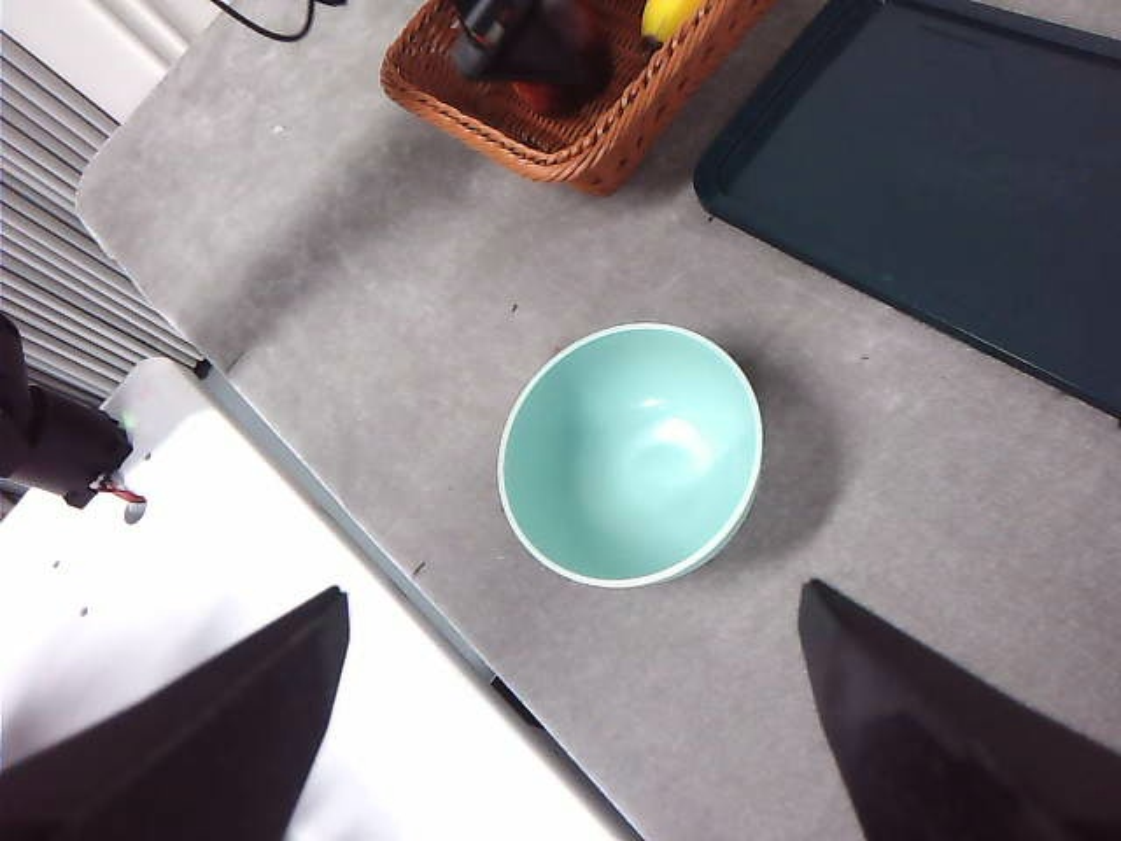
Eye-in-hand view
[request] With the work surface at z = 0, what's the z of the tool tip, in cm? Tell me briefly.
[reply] The fingertips are 24.3 cm off the work surface.
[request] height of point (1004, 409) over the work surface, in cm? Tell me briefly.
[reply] Point (1004, 409) is 0.0 cm above the work surface.
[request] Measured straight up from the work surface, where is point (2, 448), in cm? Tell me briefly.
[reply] Measured up from the work surface, point (2, 448) is at 8.2 cm.
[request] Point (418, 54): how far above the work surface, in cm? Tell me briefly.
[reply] Relative to the work surface, the height of point (418, 54) is 5.0 cm.
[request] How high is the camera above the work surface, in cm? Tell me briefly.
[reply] The camera is 35.9 cm above the work surface.
